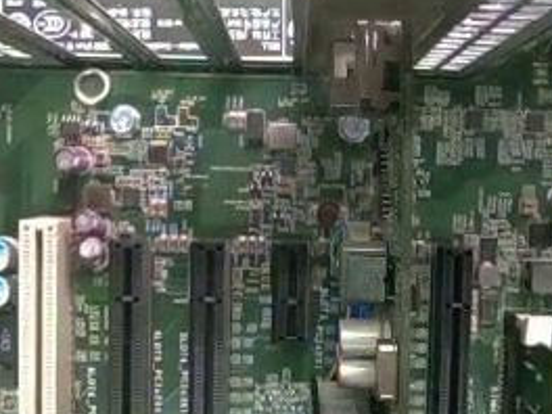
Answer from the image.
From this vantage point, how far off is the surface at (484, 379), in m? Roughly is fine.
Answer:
approx. 0.21 m
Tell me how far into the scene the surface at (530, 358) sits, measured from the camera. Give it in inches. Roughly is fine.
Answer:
approx. 8 in
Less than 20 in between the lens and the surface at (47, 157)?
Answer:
yes
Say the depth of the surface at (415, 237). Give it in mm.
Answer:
approx. 210 mm
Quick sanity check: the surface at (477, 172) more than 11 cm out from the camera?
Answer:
yes
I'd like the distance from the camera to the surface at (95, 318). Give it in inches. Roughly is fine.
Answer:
approx. 8 in
